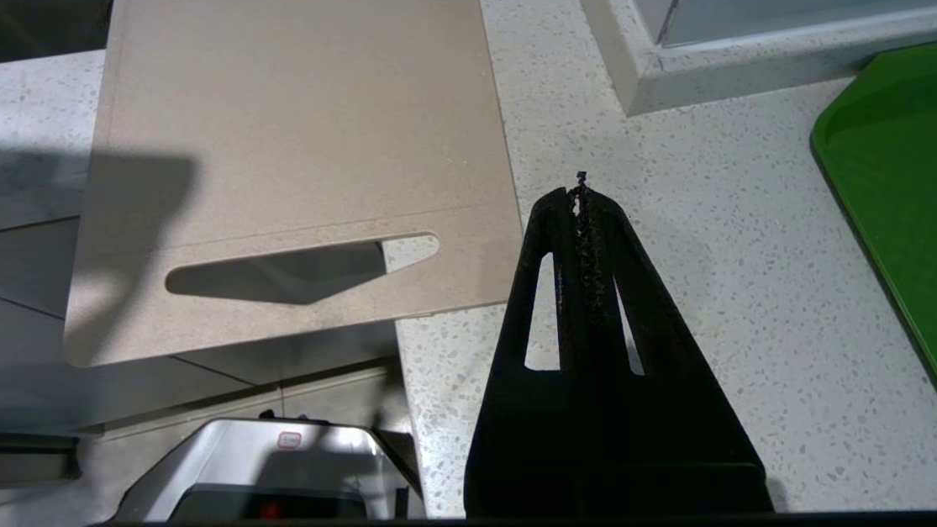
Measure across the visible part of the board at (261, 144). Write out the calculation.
Physical size ≈ 25.1 cm
Endpoints: (93, 144), (506, 144)
Size in the image = 506 - 93 = 413 px
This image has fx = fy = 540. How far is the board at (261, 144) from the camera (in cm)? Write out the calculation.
Distance = focal length · physical size / size in the image = 540 · 25.1 / 413 = 32.8 cm
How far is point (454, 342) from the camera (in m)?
0.284
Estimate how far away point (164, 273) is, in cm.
29.6
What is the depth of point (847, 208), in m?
0.316
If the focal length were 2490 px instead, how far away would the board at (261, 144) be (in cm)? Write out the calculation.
Distance = focal length · physical size / size in the image = 2490 · 25.1 / 413 = 151.3 cm
